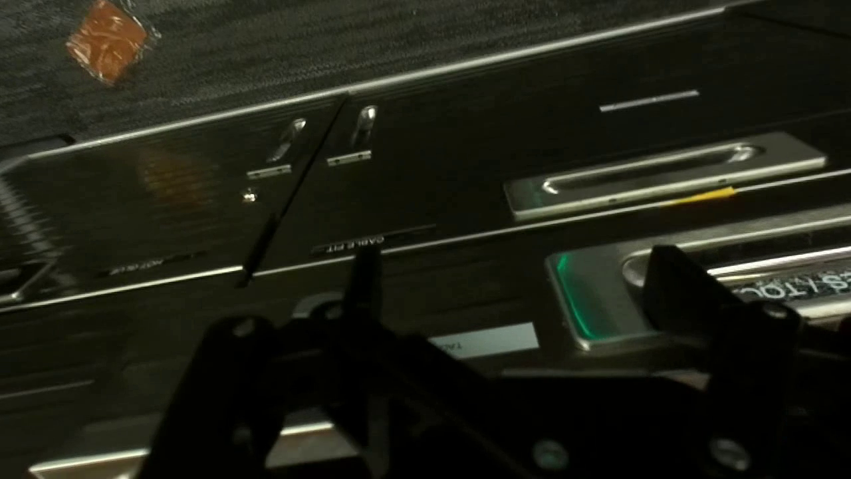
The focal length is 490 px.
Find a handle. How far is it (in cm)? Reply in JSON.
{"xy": [664, 175], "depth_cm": 31.6}
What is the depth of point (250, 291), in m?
0.298
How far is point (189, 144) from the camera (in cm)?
61.1
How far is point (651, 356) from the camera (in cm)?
19.8
